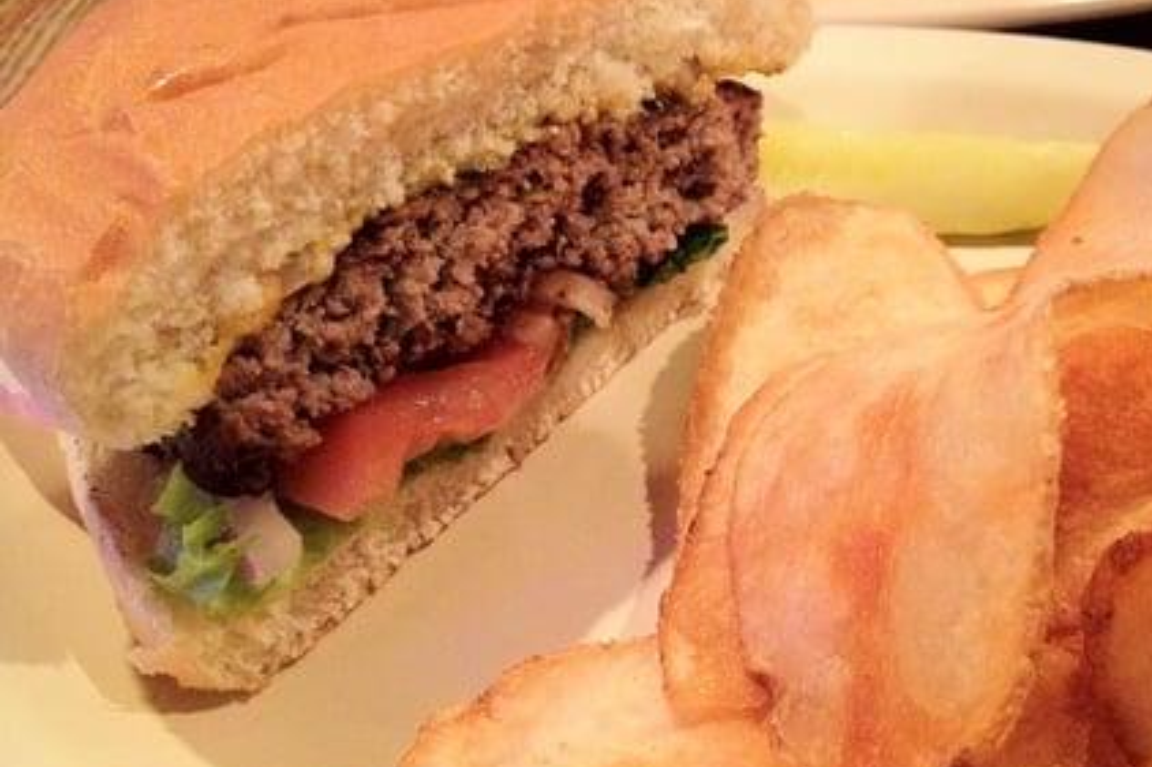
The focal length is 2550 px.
How long is the bottom bun located at [369, 541] from one end to the other (cm)? A rough figure will do.
10 centimetres

In three-dimensional space, how far apart are the bottom bun located at [369, 541] and the lettuce leaf located at [197, 547] (cm)? A rough figure will do.
3 centimetres

Tell me how long the beef patty is, end to end. (Unit: cm) A rough figure will do.
10 centimetres

